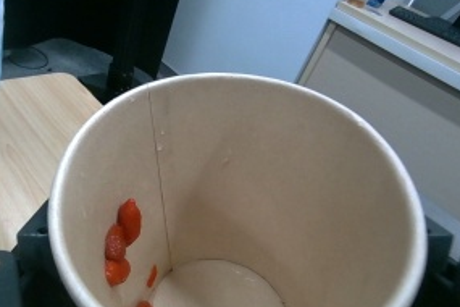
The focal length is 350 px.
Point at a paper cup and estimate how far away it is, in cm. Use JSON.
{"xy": [262, 176], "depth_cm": 12.1}
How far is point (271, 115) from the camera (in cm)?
10.3
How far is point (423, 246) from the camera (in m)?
0.06
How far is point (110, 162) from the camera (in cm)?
9.1
